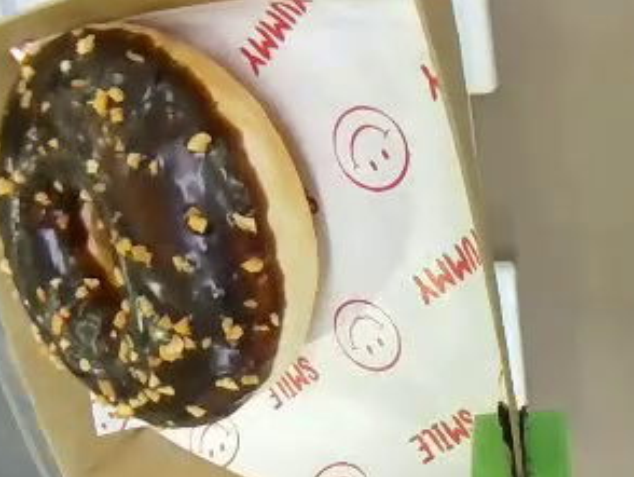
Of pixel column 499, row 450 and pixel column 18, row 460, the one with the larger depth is pixel column 18, row 460.
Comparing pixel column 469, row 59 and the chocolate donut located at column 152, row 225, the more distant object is pixel column 469, row 59.
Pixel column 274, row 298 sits 14.7 centimetres from the camera.
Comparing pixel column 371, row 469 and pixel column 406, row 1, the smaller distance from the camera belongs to pixel column 406, row 1.
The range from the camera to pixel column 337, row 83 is 14.8 centimetres.
